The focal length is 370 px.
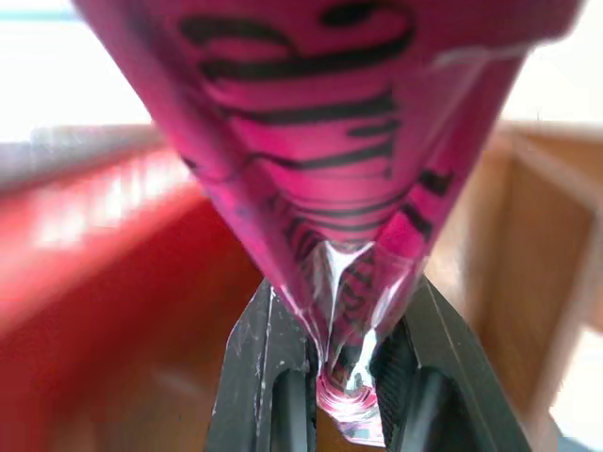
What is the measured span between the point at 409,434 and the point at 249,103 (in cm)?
6.2

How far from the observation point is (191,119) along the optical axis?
0.157 feet

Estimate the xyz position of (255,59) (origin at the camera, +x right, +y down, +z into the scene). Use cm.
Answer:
(-0.5, -1.9, 4.2)

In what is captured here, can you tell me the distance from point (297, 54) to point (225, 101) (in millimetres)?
11

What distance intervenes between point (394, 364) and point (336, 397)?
0.067ft

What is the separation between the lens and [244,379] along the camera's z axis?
61 mm

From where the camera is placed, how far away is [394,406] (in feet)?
0.228

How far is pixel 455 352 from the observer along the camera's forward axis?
6.3 centimetres

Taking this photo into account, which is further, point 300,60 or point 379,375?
point 379,375

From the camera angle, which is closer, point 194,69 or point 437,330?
point 194,69

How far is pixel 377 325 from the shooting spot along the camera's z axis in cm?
6.5

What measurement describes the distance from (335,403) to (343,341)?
0.023 metres

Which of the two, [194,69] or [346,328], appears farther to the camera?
[346,328]

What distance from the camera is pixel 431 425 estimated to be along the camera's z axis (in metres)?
0.063

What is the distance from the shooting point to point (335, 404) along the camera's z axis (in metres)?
0.082

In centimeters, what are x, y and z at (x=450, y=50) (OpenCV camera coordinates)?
(1.7, -2.0, 4.2)

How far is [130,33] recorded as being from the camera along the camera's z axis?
0.042 m
